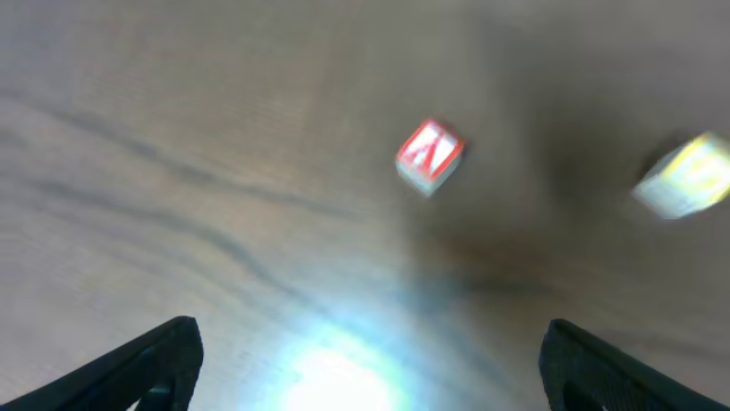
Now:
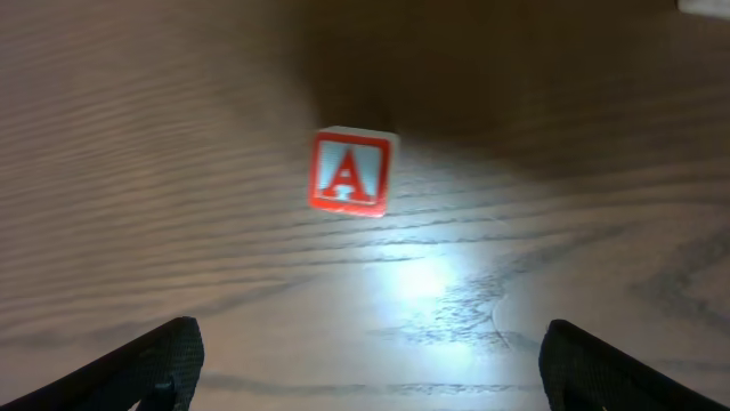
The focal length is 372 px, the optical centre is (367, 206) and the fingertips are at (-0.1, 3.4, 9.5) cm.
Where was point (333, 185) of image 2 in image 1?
[418, 152]
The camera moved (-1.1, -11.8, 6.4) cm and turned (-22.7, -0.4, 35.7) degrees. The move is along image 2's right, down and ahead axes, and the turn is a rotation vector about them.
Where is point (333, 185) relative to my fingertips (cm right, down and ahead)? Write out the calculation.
Same point in image 1: (418, 152)
Lens distortion: small
With the camera's turn undone = (418, 152) rotated by (22.7, 0.4, -35.7) degrees = (331, -32)
Shift in y = -32 - 185 = -217 px
Pixels from centre = -32 - 206 = -238 px
Depth = (focal length × move down - pixels from centre × move ahead) / shift = (372 × (-11.8) - (-238) × 6.4) / (-217) = (-4389.6 - (-1523.2)) / (-217) = -2866.4 / (-217) = 13.2 cm
Right of the camera = (x - centre x) × depth / focal length = (333 - 367) × 13.2 / 372 = -1.2 cm
Down from the camera = (y - centre y) × depth / focal length = (185 - 206) × 13.2 / 372 = -0.7 cm
Offset = (right, down, depth) - fingertips = (-1.2, -0.7, 13.2) - (-0.1, 3.4, 9.5) = (-1.1, -4.1, 3.7) cm
Between the fingers? no
